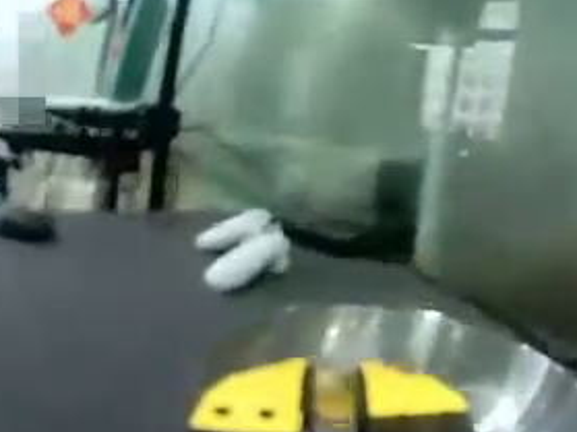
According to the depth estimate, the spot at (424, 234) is 0.670 m from the camera.
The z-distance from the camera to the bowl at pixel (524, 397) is 0.204 m.
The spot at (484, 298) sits 0.574 m from the camera.
